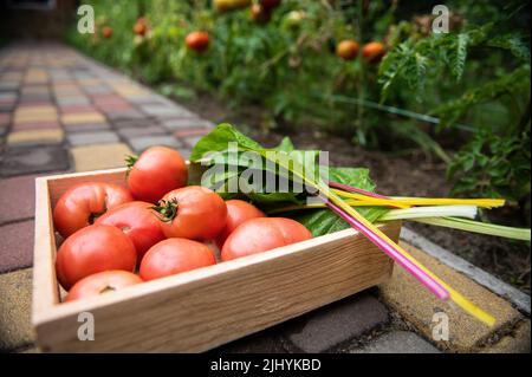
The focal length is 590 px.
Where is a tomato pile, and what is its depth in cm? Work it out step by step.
Pixel: (155, 227)
Endpoints: (63, 236), (302, 225)
Size in the image = √((302 − 63)² + (236 − 225)²) = 239 px
Physical size ≈ 24.8 cm
Depth = focal length × physical size ÷ size in the image = 590 × 24.8 ÷ 239 = 61.2 cm
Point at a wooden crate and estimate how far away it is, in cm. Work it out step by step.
Pixel: (199, 290)
Endpoints: (36, 297), (390, 272)
Size in the image = √((390 − 36)² + (297 − 272)²) = 355 px
Physical size ≈ 32.9 cm
Depth = focal length × physical size ÷ size in the image = 590 × 32.9 ÷ 355 = 54.7 cm
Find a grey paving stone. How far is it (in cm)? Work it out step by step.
Pixel: (336, 323)
Endpoints: (290, 340), (383, 306)
Size in the image = √((383 − 290)² + (340 − 306)²) = 99 px
Physical size ≈ 10.5 cm
Depth = focal length × physical size ÷ size in the image = 590 × 10.5 ÷ 99 = 62.6 cm
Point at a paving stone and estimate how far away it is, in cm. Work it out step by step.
Pixel: (430, 305)
Endpoints: (389, 281), (507, 325)
Size in the image = √((507 − 389)² + (325 − 281)²) = 126 px
Physical size ≈ 14.3 cm
Depth = focal length × physical size ÷ size in the image = 590 × 14.3 ÷ 126 = 67.0 cm
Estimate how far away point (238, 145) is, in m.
0.685
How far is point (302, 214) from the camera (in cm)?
69.6
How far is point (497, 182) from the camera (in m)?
0.844
